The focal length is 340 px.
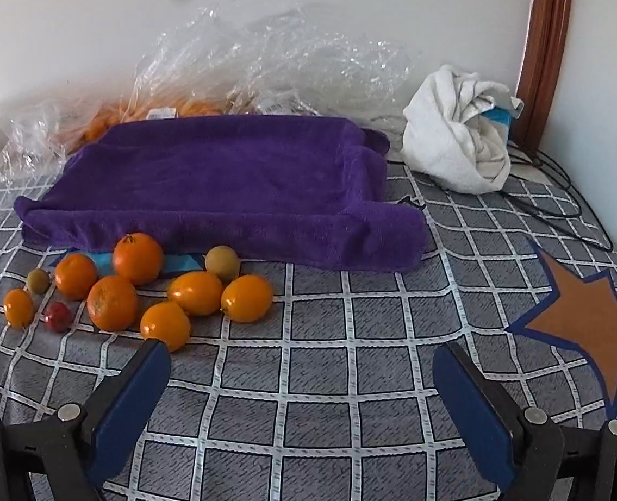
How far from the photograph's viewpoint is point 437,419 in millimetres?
172

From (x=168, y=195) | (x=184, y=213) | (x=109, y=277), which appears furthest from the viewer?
(x=168, y=195)

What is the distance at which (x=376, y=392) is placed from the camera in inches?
7.49

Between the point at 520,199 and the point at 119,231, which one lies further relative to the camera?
the point at 520,199

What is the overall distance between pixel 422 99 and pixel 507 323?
287mm

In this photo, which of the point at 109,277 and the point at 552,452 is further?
the point at 109,277

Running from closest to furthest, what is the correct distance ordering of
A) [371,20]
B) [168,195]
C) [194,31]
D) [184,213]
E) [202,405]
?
[202,405] < [184,213] < [168,195] < [194,31] < [371,20]

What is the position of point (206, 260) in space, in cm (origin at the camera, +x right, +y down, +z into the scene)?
(-7.7, 0.7, 24.5)

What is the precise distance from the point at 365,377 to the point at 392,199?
0.195 m

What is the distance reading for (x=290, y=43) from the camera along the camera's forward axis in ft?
1.417

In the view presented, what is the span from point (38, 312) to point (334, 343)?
24.7 cm

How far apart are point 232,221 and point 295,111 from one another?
23.5 centimetres

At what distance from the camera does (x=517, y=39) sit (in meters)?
0.436

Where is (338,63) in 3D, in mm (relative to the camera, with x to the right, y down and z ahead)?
(44, -269, 427)

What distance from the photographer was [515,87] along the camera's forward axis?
0.503 meters

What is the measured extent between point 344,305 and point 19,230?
38.4cm

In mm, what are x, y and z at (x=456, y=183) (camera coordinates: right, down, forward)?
(158, -72, 329)

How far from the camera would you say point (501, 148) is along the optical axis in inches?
13.72

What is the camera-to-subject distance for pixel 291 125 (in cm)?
39.8

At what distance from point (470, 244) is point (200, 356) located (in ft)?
0.804

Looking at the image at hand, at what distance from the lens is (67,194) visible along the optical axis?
0.293 m

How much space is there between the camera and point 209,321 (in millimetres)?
227

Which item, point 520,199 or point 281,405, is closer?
point 281,405
